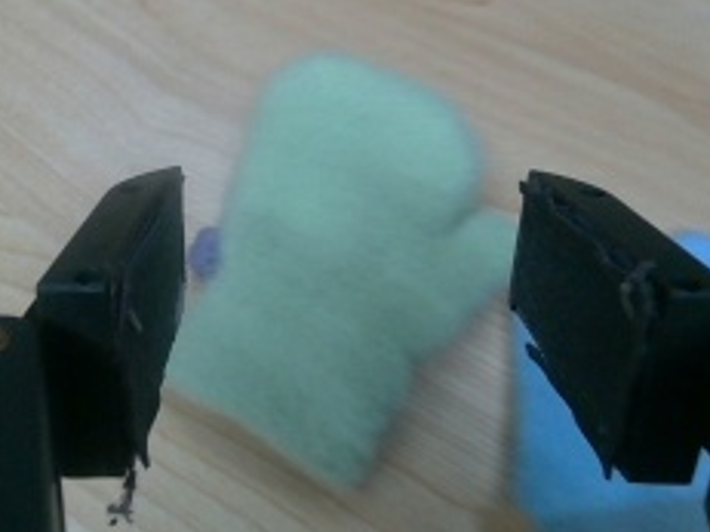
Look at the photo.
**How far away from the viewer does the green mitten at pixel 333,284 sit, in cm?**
17.5

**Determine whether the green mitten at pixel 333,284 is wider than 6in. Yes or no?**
No

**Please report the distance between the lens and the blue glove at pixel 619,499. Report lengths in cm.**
15.8

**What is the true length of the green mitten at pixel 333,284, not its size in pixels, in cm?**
10.3

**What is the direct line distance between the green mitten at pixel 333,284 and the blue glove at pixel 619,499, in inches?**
3.3

